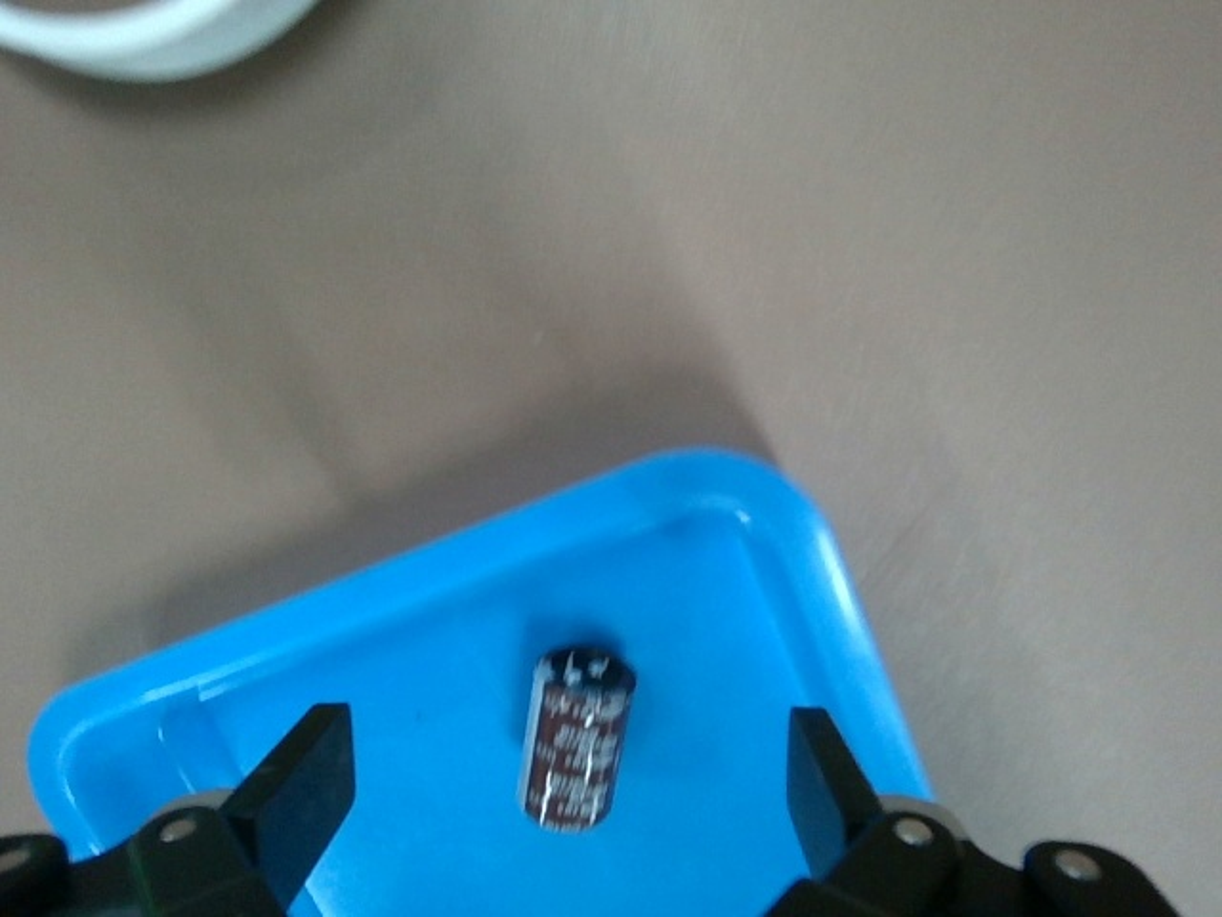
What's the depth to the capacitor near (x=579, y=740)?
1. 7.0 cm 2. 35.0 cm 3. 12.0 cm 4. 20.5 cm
4
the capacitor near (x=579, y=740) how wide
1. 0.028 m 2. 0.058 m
1
